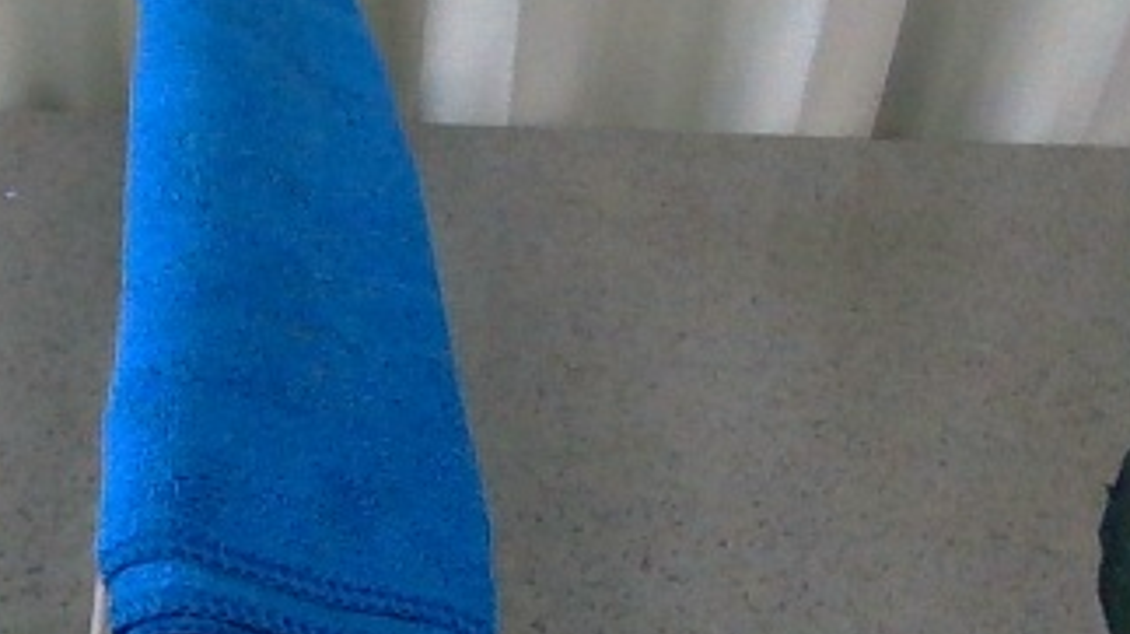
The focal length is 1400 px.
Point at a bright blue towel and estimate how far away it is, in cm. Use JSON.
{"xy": [292, 492], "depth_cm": 31.0}
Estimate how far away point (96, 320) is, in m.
0.58
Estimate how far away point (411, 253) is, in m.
0.41
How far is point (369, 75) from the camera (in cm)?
48.2
